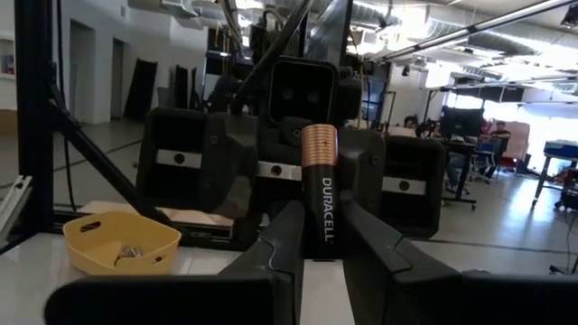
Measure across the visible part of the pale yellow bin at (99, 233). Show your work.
Real size ≈ 15.5 cm
Edges: (67, 243), (178, 243)
Apparent size = 178 - 67 = 111 px
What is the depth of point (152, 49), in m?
5.42
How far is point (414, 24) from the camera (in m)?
4.42
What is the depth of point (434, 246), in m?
2.86
